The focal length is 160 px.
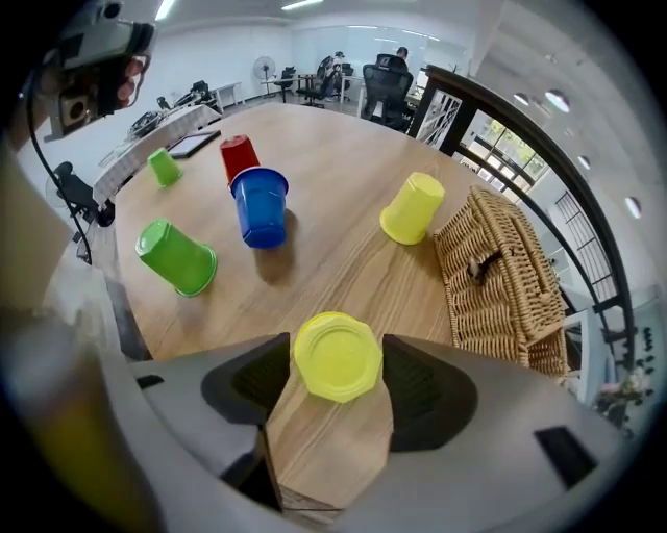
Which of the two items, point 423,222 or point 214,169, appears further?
point 214,169

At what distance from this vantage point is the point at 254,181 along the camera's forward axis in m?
0.156

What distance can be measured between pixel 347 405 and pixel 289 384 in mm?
61

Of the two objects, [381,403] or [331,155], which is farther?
[331,155]

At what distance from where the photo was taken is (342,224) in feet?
0.725

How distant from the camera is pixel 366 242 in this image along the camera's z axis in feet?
0.691

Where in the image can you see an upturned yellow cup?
(337, 356)

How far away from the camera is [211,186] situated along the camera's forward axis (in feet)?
0.799

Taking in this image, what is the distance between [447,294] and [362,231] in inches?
5.68

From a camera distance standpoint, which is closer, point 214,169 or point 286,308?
point 286,308

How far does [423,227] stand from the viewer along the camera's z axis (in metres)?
0.193

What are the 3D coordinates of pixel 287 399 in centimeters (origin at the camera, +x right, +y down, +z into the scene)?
(-4.9, 13.6, 12.1)

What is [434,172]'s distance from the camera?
13.03 inches

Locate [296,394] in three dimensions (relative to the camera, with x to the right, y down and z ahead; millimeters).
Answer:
(-39, 130, 124)

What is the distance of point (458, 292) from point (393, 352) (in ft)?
0.476

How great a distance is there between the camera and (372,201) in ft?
0.819

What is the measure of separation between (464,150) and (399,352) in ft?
2.442

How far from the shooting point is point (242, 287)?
0.167m
